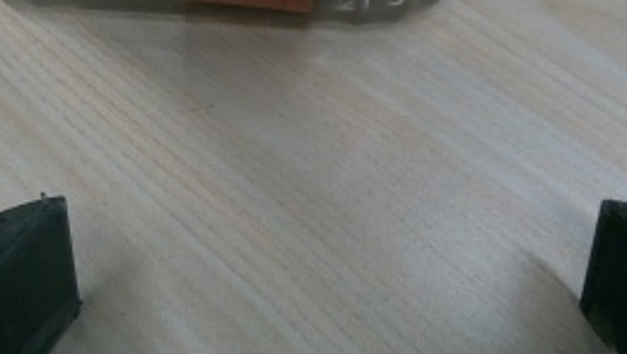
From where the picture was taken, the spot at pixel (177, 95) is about 11.8 cm away.
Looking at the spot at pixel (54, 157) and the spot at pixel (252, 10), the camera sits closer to the spot at pixel (54, 157).
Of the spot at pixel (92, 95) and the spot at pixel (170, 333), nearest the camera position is the spot at pixel (170, 333).
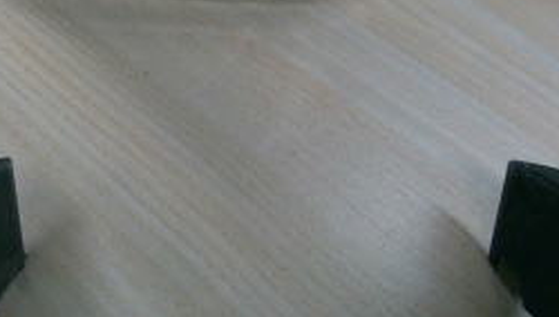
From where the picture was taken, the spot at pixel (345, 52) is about 12.4 cm away.
